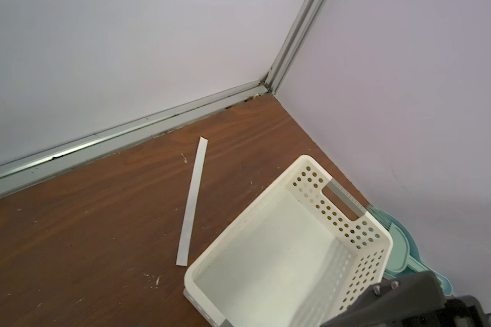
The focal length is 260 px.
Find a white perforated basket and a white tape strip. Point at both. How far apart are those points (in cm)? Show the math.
White perforated basket: pixel (294, 259), depth: about 44.1 cm
White tape strip: pixel (183, 250), depth: about 37.5 cm
Offset across the image: about 17.2 cm
Depth offset = 44.1 - 37.5 = 6.6 cm
Straight-line distance = sqrt(offset across the image^2 + depth offset^2) = sqrt(17.2^2 + 6.6^2) = 18.4 cm
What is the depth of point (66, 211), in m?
0.34
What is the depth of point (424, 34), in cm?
44.6
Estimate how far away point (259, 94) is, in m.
0.63
